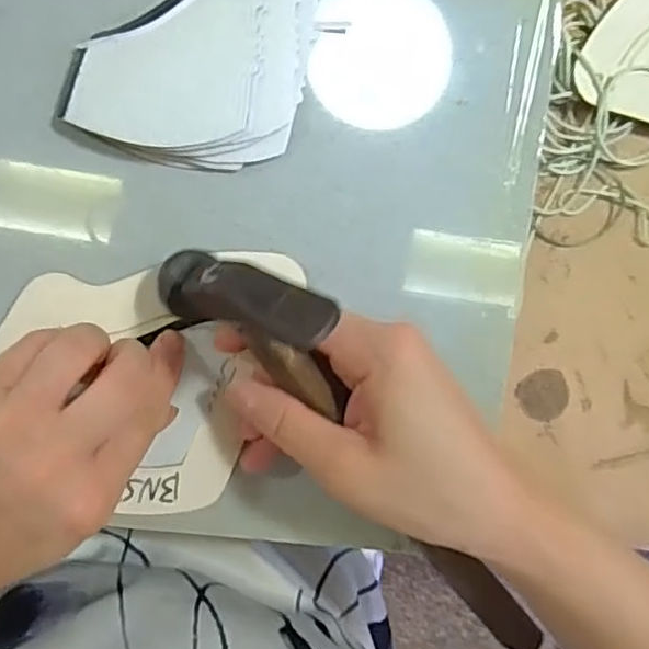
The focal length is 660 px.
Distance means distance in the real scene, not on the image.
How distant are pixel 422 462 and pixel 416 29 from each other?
0.624ft

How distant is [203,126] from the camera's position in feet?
0.86

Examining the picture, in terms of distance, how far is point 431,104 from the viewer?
1.000ft

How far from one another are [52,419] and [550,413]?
253 millimetres

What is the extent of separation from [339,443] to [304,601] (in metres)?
0.17

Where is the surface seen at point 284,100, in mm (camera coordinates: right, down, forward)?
(-20, -99, 279)

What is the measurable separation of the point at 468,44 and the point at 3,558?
0.29 metres

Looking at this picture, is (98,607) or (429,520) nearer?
(429,520)

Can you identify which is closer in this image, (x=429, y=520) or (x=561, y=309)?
(x=429, y=520)

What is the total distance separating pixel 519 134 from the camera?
318mm

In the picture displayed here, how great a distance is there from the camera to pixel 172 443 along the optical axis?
0.937 feet

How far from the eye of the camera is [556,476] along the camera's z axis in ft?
1.21

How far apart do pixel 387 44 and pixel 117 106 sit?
0.414ft

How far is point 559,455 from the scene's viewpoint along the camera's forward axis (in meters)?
0.37

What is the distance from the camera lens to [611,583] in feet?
0.89

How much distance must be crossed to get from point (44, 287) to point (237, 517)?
13.7cm

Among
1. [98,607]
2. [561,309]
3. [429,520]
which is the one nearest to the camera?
[429,520]

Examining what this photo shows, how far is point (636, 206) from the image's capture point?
1.196 feet

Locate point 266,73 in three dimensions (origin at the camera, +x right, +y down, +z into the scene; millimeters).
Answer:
(-27, -107, 270)

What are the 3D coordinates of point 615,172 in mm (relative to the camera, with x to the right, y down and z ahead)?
(140, -79, 357)

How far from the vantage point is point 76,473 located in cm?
22.4

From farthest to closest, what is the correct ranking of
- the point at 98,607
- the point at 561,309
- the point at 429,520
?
the point at 561,309
the point at 98,607
the point at 429,520
